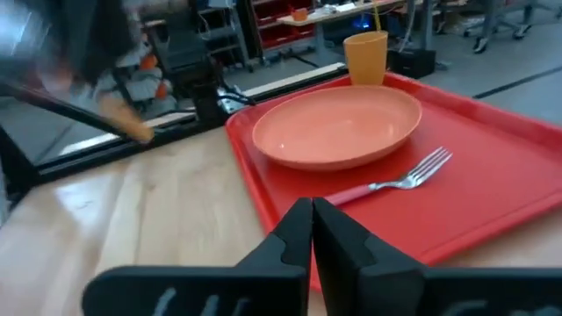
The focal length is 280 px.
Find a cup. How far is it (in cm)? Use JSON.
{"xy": [366, 53], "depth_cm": 51.3}
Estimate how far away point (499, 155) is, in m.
0.33
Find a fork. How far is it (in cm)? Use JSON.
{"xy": [399, 183], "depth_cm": 32.4}
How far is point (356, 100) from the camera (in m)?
0.49
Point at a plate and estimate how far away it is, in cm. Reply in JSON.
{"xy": [338, 132], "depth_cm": 45.0}
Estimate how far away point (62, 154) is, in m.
0.58
